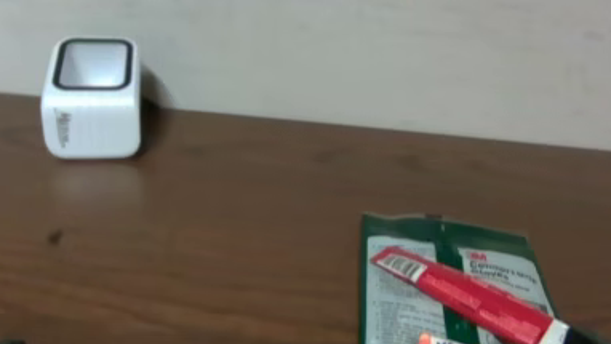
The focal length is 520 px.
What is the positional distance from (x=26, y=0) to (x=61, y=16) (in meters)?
0.041

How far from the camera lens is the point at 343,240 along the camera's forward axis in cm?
41.8

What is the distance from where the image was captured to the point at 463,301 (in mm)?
332

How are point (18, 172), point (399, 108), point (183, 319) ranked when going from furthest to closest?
point (399, 108) → point (18, 172) → point (183, 319)

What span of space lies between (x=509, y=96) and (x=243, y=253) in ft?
1.237

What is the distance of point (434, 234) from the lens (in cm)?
41.9

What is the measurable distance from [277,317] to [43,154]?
30.7cm

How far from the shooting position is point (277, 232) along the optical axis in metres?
0.419

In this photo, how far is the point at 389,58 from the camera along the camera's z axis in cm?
58.6

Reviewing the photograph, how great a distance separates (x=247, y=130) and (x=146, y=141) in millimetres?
112

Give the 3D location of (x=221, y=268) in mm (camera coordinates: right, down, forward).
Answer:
(-61, 70, 374)

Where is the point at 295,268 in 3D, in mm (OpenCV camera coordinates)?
(-8, 71, 383)

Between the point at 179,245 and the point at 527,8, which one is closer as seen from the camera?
the point at 179,245

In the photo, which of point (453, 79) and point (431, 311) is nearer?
point (431, 311)

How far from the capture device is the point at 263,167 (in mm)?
516

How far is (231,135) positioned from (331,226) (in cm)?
19.3

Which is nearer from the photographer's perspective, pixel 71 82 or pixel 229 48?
pixel 71 82

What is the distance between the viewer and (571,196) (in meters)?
0.521

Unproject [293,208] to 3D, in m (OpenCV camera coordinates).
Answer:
(-0.011, 0.032, 0.452)

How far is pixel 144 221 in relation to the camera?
16.32 inches

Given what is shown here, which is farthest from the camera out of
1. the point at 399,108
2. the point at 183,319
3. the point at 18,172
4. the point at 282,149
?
the point at 399,108

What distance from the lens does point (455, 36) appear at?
570 millimetres

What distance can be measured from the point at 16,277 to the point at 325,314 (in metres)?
0.212
